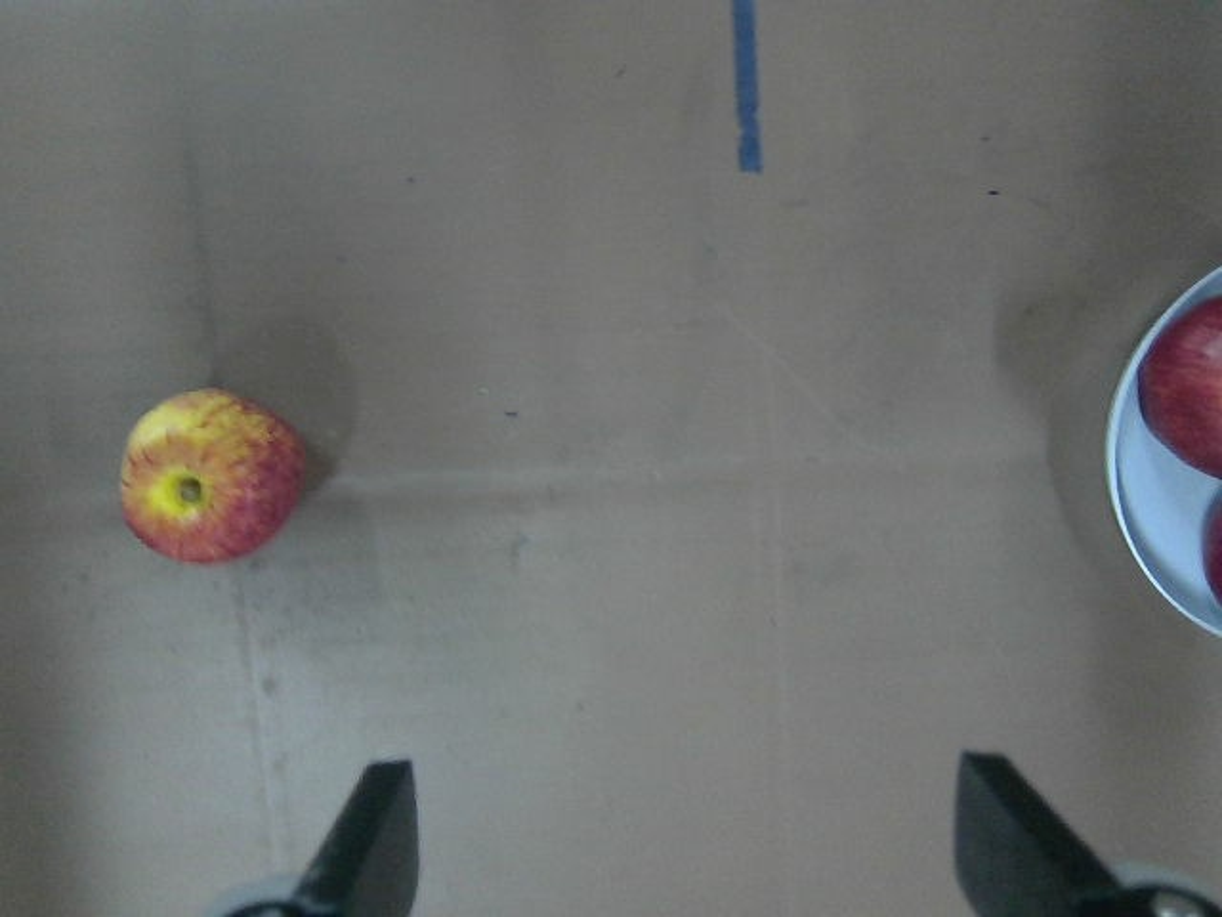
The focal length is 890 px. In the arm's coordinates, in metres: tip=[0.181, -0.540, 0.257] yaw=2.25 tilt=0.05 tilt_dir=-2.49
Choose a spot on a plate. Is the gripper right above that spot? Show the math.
Plate: pixel (1165, 497)
Going straight down, the gripper lands at: (645, 553)
Error right in the image: about 0.239 m
Error up in the image: about 0.022 m
Image right, in the arm's axes = (cos(yaw), sin(yaw)) = (cos(2.25), sin(2.25)) = (-0.628, 0.778)
Image up, in the arm's axes = (-sin(yaw), cos(yaw)) = (-0.778, -0.628)
Move = error right * image right + error up * image up = 0.239 * (-0.628, 0.778) + 0.022 * (-0.778, -0.628) = (-0.167, 0.172) m
Goal = tip + move = (0.181, -0.540) + (-0.167, 0.172) = (0.014, -0.368) m
Distance to move = sqrt((-0.167)^2 + 0.172^2) = 0.240 m
Lined up (within 0.02 m)? 0.240 >= 0.02, so no
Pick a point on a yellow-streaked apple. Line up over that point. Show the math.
Yellow-streaked apple: pixel (214, 467)
Going straight down, the gripper lands at: (645, 553)
Error right in the image: about -0.170 m
Error up in the image: about 0.049 m
Image right, in the arm's axes = (cos(yaw), sin(yaw)) = (cos(2.25), sin(2.25)) = (-0.628, 0.778)
Image up, in the arm's axes = (-sin(yaw), cos(yaw)) = (-0.778, -0.628)
Move = error right * image right + error up * image up = -0.170 * (-0.628, 0.778) + 0.049 * (-0.778, -0.628) = (0.069, -0.163) m
Goal = tip + move = (0.181, -0.540) + (0.069, -0.163) = (0.250, -0.703) m
Distance to move = sqrt(0.069^2 + (-0.163)^2) = 0.177 m
Lined up already (within 0.02 m)? 0.177 >= 0.02, so no
